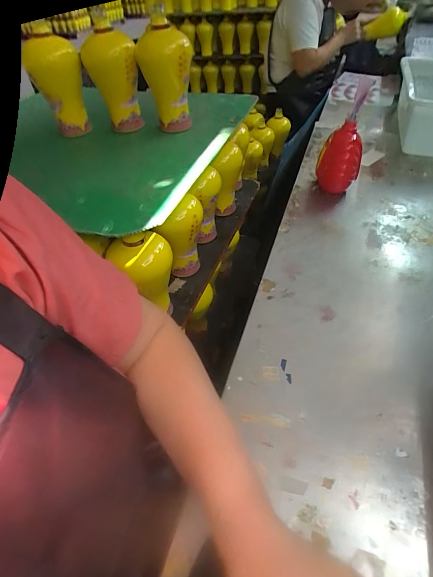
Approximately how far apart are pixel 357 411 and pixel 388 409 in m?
0.041

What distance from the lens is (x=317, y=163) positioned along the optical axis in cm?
87.0

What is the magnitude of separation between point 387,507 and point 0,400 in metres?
0.394

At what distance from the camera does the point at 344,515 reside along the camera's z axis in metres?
0.353

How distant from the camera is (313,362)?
0.481 m

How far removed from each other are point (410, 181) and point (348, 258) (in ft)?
1.205

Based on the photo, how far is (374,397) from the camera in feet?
1.461

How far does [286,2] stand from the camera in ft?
2.880

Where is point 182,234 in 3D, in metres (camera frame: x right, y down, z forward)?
(-0.064, -0.102, 0.620)

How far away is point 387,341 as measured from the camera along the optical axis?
0.500m

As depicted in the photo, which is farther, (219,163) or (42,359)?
(219,163)

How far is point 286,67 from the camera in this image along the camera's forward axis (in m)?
1.112

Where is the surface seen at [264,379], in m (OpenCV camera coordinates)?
(0.067, 0.127, 0.461)

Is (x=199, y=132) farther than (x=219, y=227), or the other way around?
(x=219, y=227)

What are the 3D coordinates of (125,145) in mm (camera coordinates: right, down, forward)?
(-187, -296, 680)

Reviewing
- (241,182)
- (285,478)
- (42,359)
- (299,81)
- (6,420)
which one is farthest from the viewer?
(299,81)

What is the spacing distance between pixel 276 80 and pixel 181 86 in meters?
0.836

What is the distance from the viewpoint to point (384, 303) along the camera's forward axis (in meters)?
0.551

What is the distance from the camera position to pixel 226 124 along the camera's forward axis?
71.2cm

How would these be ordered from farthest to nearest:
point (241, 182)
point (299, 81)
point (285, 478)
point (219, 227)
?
point (299, 81), point (241, 182), point (219, 227), point (285, 478)

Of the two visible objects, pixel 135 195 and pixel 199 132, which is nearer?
pixel 135 195

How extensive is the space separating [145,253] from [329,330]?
31.7cm

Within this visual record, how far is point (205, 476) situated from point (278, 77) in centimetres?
135.0
